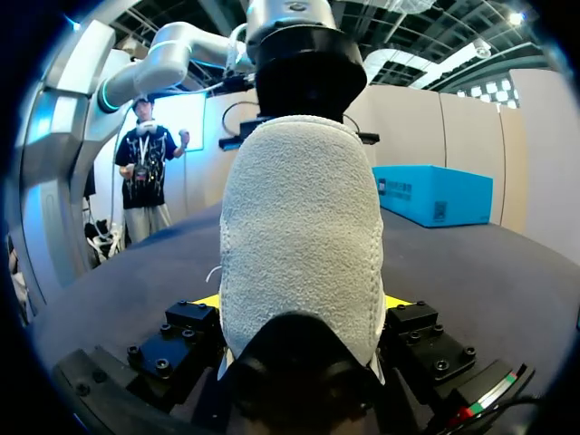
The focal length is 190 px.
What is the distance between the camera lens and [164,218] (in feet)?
3.96

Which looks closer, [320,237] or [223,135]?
[320,237]

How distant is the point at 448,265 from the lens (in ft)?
0.66

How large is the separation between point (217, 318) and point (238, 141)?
5.26 inches

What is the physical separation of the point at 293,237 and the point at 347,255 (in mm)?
20

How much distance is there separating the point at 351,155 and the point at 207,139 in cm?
203.6

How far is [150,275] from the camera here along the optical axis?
18.6 cm

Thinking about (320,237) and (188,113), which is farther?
(188,113)

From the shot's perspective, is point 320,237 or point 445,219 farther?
point 445,219

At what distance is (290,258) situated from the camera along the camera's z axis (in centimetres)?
6.3

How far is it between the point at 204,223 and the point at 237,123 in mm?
1730

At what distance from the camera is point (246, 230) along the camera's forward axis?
0.223 feet

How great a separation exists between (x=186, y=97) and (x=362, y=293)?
2.31 metres

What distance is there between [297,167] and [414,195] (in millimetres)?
452

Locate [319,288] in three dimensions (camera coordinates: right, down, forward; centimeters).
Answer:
(0.6, 2.2, 6.1)

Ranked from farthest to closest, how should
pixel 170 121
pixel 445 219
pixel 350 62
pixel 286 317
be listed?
1. pixel 170 121
2. pixel 445 219
3. pixel 350 62
4. pixel 286 317

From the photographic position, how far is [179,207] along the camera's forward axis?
1.63 meters

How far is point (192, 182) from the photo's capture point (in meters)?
1.66

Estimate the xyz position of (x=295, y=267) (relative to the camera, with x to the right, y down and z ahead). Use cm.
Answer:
(-0.2, 1.5, 6.3)

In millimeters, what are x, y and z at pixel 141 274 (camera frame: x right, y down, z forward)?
(-218, 69, 183)

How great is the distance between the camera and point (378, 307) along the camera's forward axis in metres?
0.07

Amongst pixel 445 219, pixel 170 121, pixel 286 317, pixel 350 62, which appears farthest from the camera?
pixel 170 121

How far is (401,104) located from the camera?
57.58 inches
